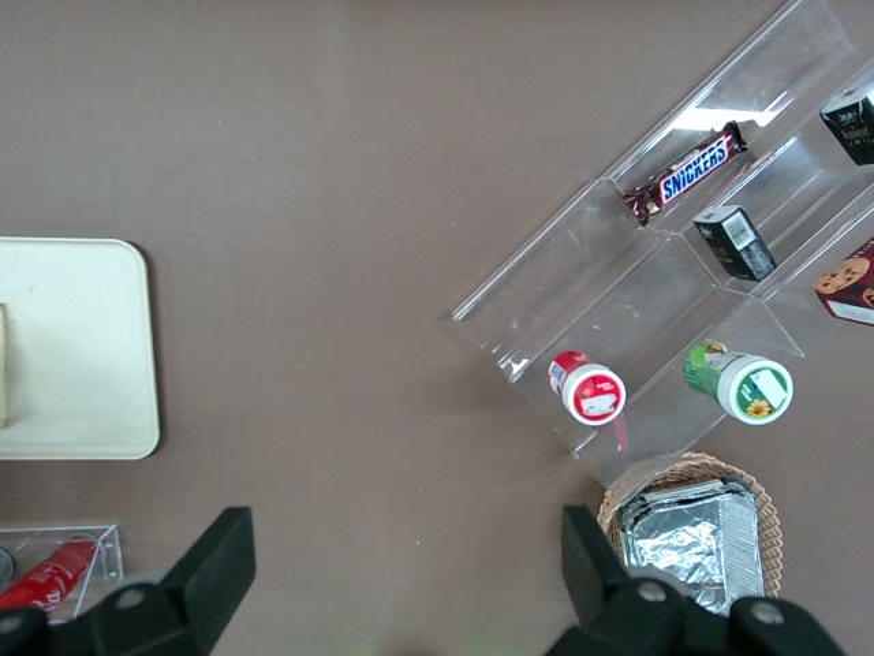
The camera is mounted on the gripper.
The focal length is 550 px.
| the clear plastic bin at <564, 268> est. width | 101 mm |
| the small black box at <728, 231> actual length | 76 mm |
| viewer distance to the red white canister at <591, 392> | 438 mm |
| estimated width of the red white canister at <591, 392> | 47 mm |
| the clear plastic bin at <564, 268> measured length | 219 mm |
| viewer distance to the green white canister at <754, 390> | 416 mm |
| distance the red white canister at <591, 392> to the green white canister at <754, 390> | 119 mm |
